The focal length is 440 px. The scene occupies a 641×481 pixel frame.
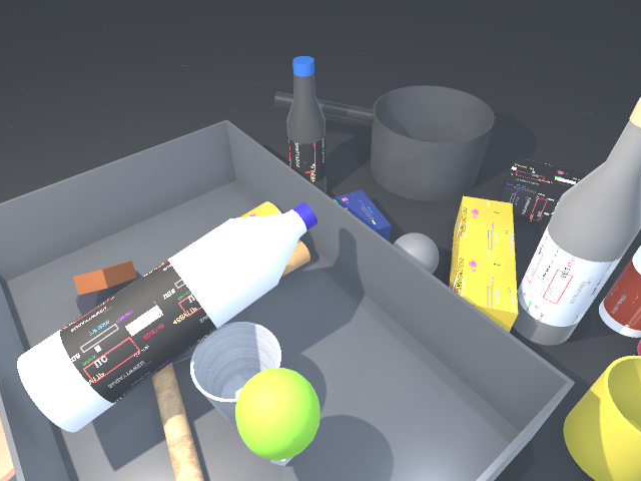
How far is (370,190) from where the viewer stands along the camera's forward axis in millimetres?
776

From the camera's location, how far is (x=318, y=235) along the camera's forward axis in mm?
638

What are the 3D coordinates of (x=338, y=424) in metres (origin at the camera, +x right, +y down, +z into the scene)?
(0.019, 0.199, 0.477)

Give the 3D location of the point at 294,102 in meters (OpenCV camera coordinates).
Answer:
(-0.037, -0.204, 0.651)

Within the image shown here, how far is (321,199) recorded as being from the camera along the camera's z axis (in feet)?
1.920

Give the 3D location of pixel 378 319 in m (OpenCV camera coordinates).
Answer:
(0.075, 0.102, 0.576)

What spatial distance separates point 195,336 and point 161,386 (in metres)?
0.102

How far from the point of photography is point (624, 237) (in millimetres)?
421

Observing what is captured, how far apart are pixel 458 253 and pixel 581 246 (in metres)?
0.159

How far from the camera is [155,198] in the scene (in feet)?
2.346

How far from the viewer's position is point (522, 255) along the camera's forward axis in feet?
2.162

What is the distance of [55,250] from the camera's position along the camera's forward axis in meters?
0.653

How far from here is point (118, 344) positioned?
394 mm

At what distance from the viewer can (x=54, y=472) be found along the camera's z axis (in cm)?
40.9

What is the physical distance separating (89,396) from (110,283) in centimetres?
16.5

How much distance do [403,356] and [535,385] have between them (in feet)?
0.514

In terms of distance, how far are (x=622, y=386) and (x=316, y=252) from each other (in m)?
0.402

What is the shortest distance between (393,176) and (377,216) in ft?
0.383
